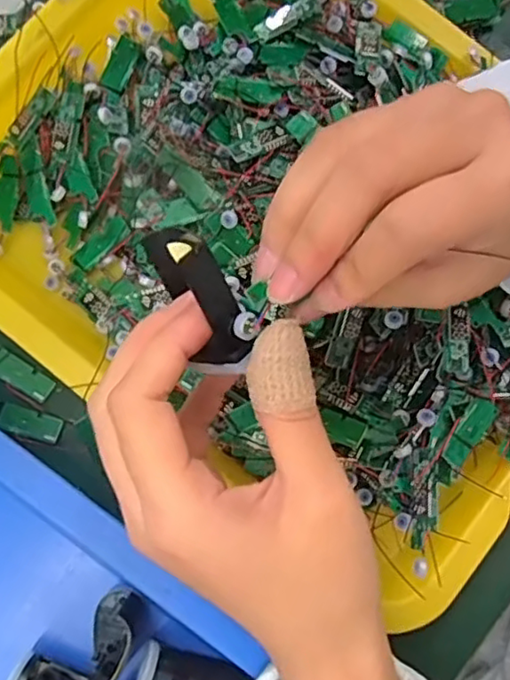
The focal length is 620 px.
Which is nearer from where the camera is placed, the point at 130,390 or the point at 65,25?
the point at 130,390

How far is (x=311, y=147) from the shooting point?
0.174 m

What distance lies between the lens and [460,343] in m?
0.273

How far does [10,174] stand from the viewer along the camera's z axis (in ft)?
1.060

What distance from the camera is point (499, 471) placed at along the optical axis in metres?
0.285

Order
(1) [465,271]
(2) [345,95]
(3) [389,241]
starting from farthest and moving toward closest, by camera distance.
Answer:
(2) [345,95] → (1) [465,271] → (3) [389,241]

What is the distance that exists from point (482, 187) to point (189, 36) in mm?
215

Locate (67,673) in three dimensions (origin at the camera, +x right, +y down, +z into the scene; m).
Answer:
(-0.085, 0.151, 0.288)

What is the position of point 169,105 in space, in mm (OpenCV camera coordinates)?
(-43, -120, 319)

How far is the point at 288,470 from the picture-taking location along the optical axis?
0.589 ft

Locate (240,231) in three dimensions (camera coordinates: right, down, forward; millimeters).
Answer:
(-7, -52, 299)

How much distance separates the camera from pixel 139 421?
0.566 feet

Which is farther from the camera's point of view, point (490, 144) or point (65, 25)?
point (65, 25)

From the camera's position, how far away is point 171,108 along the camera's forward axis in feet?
1.045

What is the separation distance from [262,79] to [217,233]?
3.28 inches

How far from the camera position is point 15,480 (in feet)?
0.896

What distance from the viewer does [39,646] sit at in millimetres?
299

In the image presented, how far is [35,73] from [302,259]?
0.713 ft

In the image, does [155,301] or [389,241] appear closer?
[389,241]

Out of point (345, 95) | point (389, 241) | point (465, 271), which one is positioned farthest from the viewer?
point (345, 95)

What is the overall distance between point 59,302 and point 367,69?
19.0 cm

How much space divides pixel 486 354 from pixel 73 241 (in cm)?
20.8

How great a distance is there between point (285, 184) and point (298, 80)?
15.4 cm
